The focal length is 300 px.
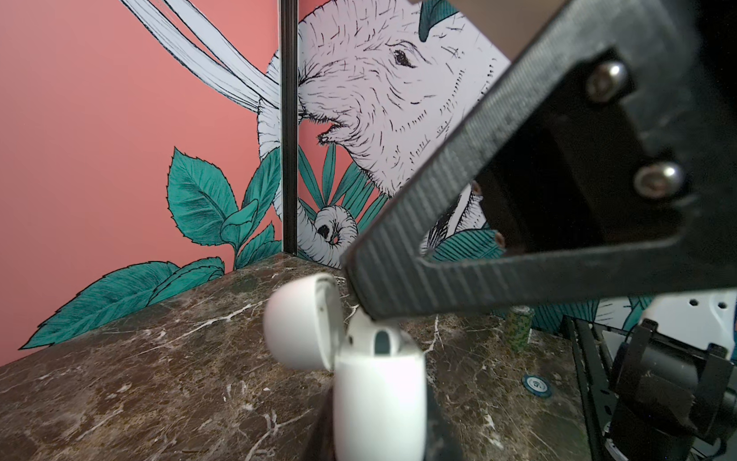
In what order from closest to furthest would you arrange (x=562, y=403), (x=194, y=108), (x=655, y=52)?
(x=655, y=52), (x=562, y=403), (x=194, y=108)

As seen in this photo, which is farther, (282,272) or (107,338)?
(282,272)

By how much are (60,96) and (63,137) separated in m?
0.06

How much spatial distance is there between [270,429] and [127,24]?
63.4 centimetres

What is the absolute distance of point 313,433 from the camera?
77 mm

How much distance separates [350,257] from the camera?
6.3cm

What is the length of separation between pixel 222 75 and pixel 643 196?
0.79 metres

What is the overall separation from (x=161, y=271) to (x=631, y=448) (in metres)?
0.78

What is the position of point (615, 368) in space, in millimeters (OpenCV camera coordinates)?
(265, 138, 316)

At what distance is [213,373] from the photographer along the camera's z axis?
42.8cm

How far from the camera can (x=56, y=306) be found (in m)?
0.49

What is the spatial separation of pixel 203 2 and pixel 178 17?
0.225 ft

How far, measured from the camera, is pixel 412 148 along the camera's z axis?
2.306ft

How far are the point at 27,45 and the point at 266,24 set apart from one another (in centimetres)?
45.9

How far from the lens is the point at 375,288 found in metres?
0.06

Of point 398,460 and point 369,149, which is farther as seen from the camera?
point 369,149

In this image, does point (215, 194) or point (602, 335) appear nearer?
point (602, 335)

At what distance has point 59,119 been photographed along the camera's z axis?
0.47 m

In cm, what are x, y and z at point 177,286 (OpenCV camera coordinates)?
(-41.0, 11.4, 66.3)

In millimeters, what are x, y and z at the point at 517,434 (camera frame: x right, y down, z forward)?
(181, 232, 362)

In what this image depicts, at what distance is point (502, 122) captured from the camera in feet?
0.20

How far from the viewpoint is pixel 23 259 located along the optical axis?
17.89 inches

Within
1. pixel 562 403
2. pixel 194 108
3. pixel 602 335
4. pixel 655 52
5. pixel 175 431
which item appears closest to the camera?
pixel 655 52
